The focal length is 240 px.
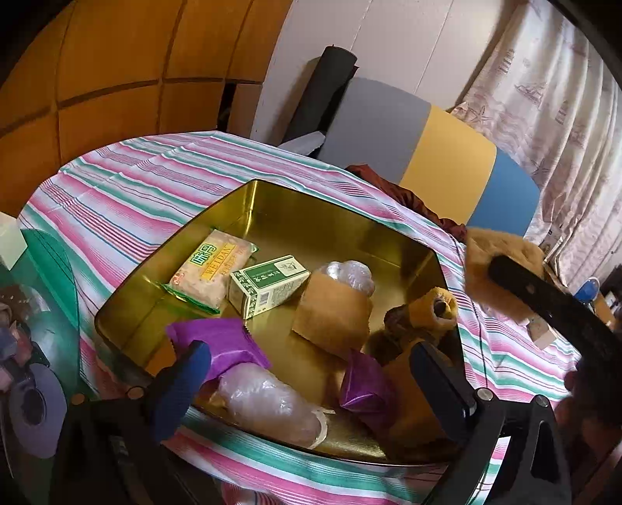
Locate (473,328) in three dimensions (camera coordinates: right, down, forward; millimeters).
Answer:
(237, 83, 278)

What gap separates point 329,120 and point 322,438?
1168 millimetres

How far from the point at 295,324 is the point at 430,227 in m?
0.424

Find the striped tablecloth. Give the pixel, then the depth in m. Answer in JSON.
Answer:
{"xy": [136, 186], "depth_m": 0.293}

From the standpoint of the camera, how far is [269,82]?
3.371ft

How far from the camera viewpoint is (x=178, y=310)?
0.600 ft

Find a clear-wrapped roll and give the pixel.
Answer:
(268,404)

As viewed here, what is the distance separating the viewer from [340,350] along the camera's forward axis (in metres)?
0.192

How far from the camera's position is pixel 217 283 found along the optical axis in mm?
196

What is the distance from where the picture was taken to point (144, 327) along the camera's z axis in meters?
0.160

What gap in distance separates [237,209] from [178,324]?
0.187 m

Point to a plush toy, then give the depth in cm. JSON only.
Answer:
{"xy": [423, 315], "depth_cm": 19.0}

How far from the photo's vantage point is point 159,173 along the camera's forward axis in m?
0.342

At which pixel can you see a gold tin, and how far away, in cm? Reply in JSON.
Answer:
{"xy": [311, 217], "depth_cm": 32.0}

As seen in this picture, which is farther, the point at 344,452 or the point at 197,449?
the point at 344,452

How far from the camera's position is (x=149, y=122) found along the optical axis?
1.722 ft

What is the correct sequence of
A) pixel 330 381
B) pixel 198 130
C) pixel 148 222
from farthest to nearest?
pixel 198 130, pixel 148 222, pixel 330 381

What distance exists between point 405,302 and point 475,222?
3.089 ft

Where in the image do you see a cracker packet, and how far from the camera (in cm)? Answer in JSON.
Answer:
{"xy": [212, 267], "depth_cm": 20.5}

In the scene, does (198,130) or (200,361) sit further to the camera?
(198,130)

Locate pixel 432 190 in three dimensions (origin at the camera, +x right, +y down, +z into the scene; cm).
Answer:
(53.5, -35.1, 90.1)

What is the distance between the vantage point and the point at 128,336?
145 millimetres
